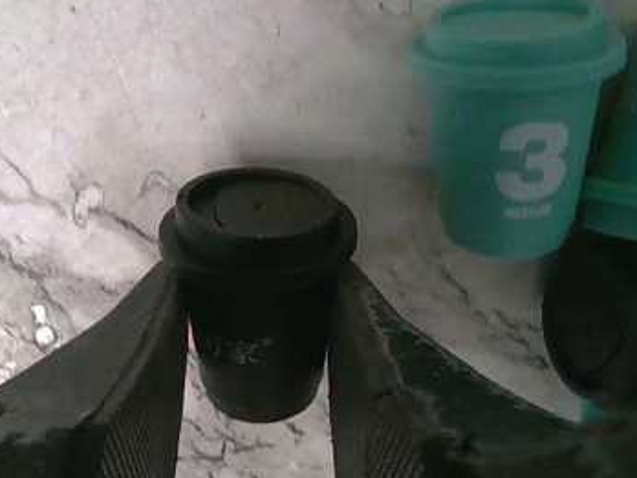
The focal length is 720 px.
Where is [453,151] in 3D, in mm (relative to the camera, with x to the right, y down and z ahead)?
(24, -16, 129)

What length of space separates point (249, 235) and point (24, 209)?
5.7cm

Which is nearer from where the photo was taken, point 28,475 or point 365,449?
point 28,475

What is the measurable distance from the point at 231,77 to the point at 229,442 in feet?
0.277

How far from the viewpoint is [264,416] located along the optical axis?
14.5 centimetres

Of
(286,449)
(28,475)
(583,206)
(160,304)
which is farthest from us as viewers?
(286,449)

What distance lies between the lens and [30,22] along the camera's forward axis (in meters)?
0.136

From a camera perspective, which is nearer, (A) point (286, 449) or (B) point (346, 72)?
(B) point (346, 72)

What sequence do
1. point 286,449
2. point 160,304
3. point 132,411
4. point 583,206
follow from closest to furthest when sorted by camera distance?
point 132,411 → point 160,304 → point 583,206 → point 286,449

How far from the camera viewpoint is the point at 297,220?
0.126m

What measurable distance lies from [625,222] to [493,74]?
0.039m

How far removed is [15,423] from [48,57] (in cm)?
9.2

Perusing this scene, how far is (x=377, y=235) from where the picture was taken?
15.7 centimetres

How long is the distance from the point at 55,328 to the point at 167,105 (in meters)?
0.056

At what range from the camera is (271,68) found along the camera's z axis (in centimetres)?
14.4

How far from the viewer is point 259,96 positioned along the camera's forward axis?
14.5cm

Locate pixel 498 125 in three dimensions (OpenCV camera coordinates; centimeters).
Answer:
(3.0, -1.9, 12.2)

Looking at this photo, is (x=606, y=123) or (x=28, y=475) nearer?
(x=28, y=475)

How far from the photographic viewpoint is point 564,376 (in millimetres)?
154

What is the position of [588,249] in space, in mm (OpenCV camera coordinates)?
(52, 2, 143)

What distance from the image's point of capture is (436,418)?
0.241 feet

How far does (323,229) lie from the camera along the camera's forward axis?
0.412 feet

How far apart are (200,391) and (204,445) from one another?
0.014 metres
